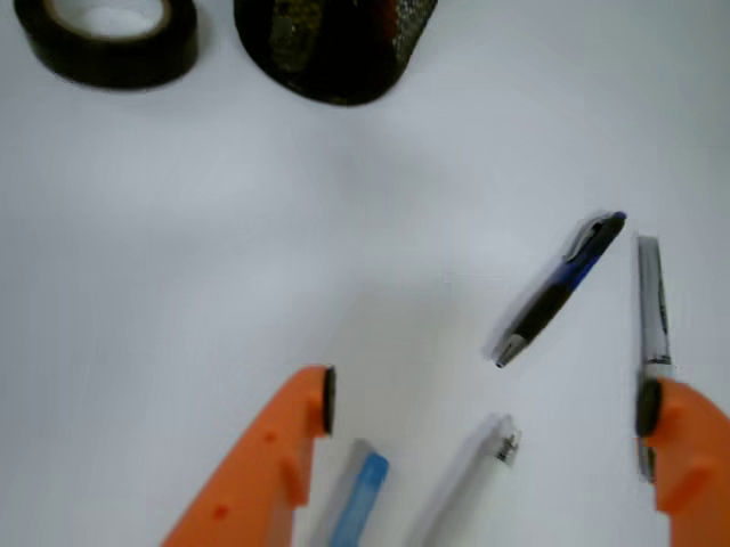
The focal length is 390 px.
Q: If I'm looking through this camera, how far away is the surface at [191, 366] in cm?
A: 12.1cm
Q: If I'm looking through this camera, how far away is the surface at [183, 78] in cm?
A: 15.9cm
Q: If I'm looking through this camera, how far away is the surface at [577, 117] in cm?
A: 25.4cm
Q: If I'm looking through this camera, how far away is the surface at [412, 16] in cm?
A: 16.4cm
